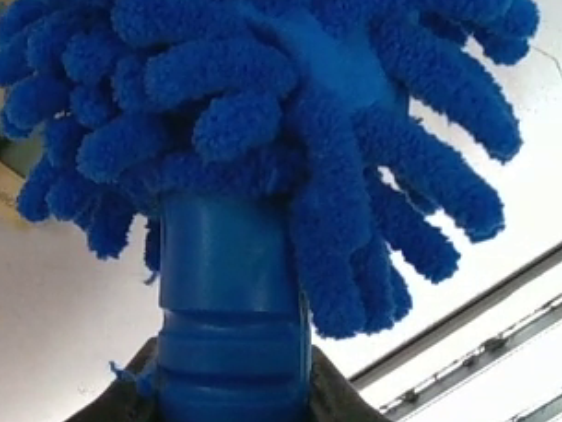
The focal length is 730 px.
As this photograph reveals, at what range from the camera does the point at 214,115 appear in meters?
0.100

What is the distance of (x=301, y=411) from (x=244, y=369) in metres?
0.012

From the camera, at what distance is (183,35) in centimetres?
10.1

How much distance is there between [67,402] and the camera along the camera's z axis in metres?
0.268

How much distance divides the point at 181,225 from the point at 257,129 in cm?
2.1

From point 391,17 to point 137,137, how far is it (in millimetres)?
41

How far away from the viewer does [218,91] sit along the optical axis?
0.102m

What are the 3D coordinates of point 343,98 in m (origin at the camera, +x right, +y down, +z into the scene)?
(0.009, -0.016, 0.107)

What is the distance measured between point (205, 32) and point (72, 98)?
0.077 ft

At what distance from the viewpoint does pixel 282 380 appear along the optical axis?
0.112m

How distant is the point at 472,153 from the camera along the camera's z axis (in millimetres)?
258

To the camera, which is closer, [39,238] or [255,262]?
[255,262]

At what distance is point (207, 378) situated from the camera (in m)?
0.111

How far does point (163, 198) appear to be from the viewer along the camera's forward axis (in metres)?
0.114

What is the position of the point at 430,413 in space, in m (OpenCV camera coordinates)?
(0.055, 0.075, 0.265)

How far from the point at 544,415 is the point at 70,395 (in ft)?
0.579

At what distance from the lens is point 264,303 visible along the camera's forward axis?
11.1 centimetres

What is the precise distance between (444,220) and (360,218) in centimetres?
16.1

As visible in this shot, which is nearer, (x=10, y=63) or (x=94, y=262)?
(x=10, y=63)

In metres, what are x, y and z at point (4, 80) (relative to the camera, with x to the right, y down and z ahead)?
(-0.045, -0.021, 0.118)
